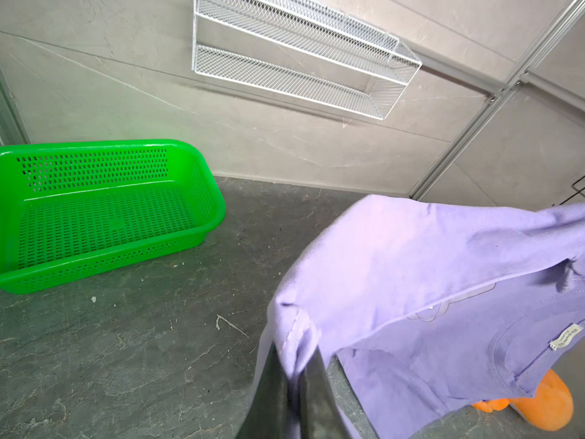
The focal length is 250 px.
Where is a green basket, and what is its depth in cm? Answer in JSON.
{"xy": [57, 212], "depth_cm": 47.2}
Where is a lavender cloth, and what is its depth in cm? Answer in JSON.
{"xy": [403, 255], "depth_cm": 16.2}
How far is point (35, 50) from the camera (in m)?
0.444
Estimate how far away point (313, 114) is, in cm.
66.1
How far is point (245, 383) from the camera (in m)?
0.399
